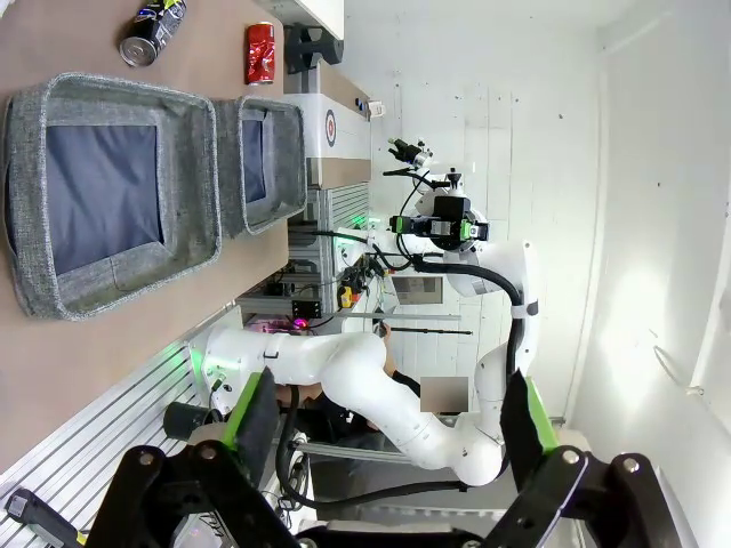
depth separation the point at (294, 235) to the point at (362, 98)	0.57 meters
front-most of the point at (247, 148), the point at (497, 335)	The point at (247, 148)
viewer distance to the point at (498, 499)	2.82 meters
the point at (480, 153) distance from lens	3.05 meters
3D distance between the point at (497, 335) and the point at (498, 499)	1.34 meters
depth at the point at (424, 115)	3.04 meters
